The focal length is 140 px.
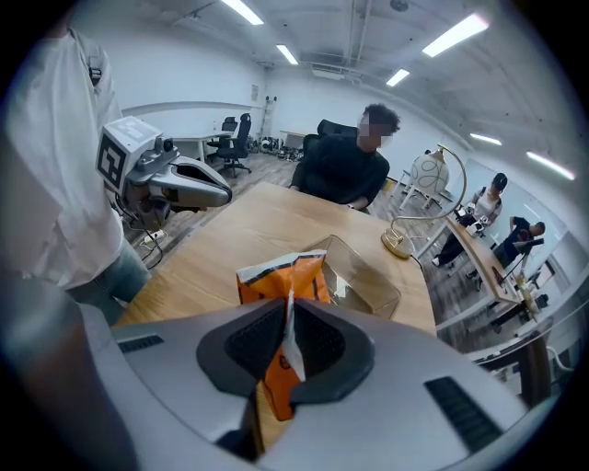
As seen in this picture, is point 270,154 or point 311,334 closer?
point 311,334

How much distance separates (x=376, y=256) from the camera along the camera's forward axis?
0.443 m

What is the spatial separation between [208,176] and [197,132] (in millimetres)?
3682

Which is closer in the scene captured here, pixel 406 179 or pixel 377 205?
pixel 377 205

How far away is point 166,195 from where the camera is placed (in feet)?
0.458

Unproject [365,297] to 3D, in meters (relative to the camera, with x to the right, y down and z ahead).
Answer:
(0.179, 0.161, 0.298)

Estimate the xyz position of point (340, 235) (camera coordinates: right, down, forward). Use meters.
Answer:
(0.174, 0.015, 0.493)

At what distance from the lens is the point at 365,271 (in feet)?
0.956

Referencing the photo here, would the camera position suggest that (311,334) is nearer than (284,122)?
Yes

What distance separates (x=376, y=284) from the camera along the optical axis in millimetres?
274

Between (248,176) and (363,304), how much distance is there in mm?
2892

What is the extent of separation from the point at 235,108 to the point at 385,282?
4.913 m

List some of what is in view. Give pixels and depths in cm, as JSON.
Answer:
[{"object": "pack", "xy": [282, 281], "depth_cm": 11.1}, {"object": "holder", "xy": [368, 277], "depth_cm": 28.9}]

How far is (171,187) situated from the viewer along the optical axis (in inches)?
5.31

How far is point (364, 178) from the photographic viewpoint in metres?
0.785

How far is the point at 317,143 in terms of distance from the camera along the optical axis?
845 mm

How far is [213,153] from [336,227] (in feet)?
13.590

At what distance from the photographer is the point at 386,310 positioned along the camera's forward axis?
0.759ft
